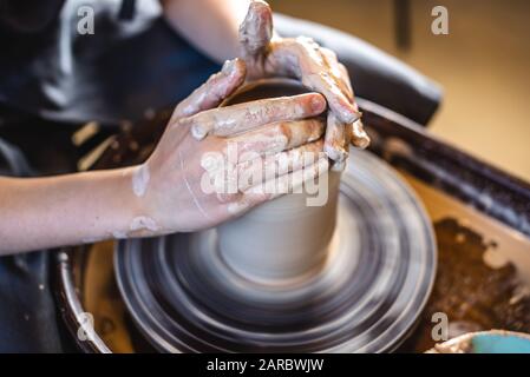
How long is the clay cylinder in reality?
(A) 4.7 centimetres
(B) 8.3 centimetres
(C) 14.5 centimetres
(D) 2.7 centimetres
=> C
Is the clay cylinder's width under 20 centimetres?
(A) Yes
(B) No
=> A
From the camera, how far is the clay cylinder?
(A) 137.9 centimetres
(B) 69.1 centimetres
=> B
